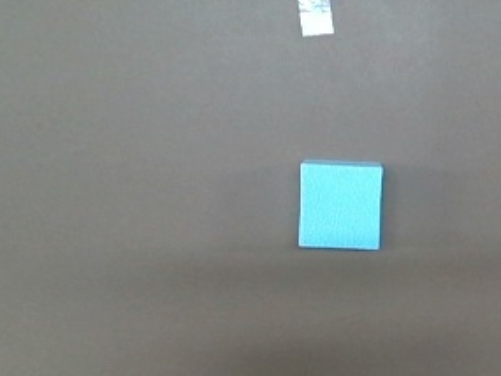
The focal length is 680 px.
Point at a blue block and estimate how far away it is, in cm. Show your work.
Pixel: (340, 192)
Edge pixels: (339, 249), (342, 163)
Size in the image = √((342 - 339)² + (249 - 163)²) = 86 px
True size ≈ 6.4 cm
Distance = focal length × true size / size in the image = 680 × 6.4 / 86 = 50.6 cm
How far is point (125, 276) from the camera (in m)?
0.562
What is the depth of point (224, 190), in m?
0.548
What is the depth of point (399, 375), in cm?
58.1
